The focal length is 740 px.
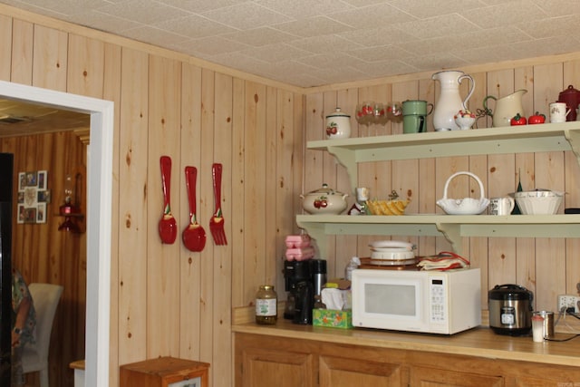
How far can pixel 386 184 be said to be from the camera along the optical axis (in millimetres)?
3980

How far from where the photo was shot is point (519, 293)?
10.7 feet

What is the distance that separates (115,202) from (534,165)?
6.46ft

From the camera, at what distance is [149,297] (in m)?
3.29

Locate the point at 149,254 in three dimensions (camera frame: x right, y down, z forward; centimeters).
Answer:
(-63, 27, 329)

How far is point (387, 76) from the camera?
3938 millimetres

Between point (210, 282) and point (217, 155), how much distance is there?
633mm

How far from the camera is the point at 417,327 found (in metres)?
3.36

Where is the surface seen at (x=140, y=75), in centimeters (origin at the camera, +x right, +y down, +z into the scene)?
(-67, -53, 328)

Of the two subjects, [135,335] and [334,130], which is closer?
[135,335]

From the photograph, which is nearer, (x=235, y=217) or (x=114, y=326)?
(x=114, y=326)

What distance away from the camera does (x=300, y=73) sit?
12.8 feet

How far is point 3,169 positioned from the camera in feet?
10.8

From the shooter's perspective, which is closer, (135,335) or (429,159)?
(135,335)

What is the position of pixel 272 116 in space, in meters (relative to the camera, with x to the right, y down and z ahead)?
(-0.10, -0.43, 4.08)

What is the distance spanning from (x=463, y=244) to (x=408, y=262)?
364 mm

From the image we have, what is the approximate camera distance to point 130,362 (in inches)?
125

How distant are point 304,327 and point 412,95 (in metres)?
1.34

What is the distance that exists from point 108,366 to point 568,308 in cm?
207

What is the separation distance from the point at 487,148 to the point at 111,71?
1.83 m

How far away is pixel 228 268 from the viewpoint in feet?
12.3
